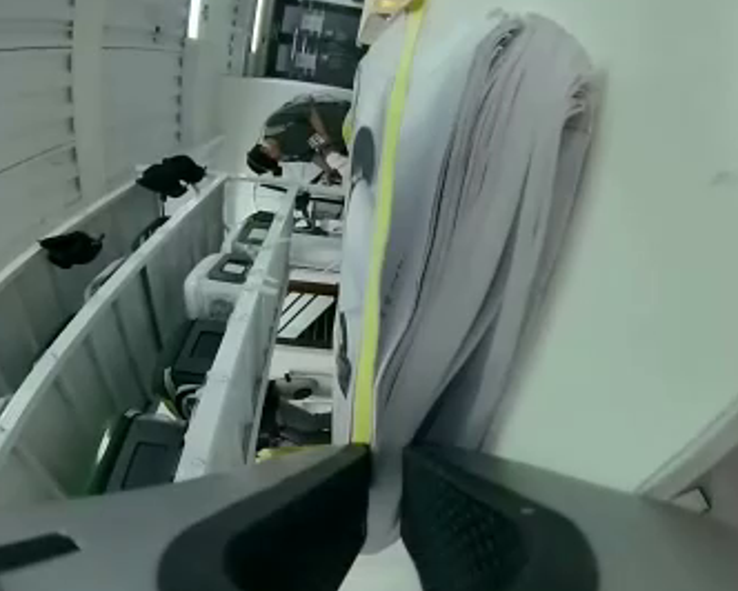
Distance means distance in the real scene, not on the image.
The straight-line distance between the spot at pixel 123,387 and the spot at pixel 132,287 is 33 cm.
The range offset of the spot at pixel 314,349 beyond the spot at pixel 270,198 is 128 cm.
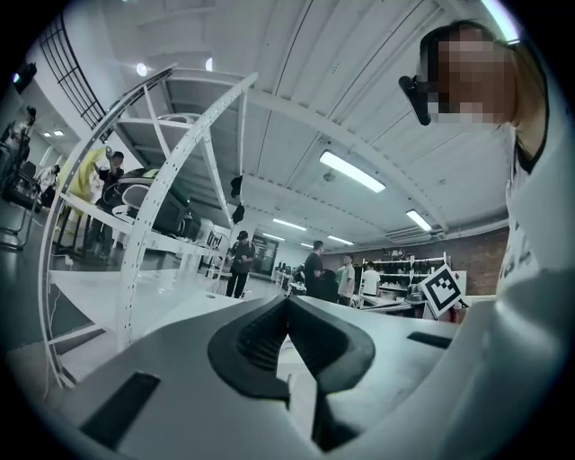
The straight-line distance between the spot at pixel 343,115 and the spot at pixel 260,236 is 414 cm.
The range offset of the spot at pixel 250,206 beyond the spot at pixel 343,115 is 324 cm.
